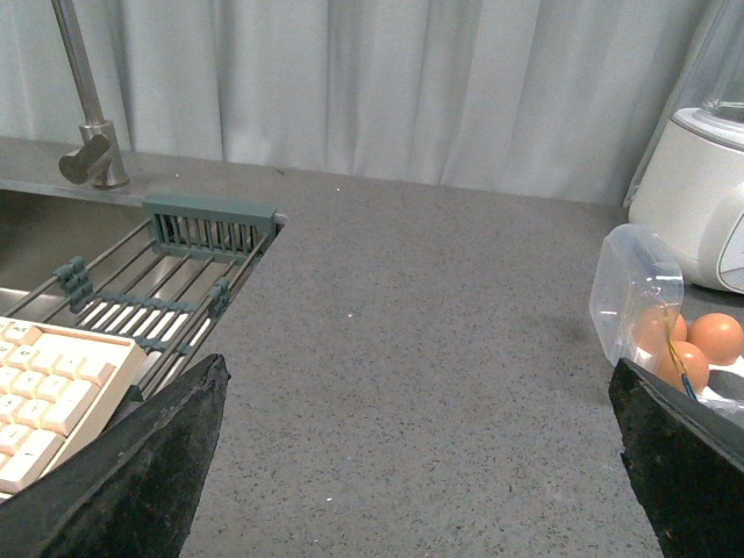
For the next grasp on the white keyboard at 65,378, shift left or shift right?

left

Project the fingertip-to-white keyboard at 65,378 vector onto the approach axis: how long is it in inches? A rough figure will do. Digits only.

6

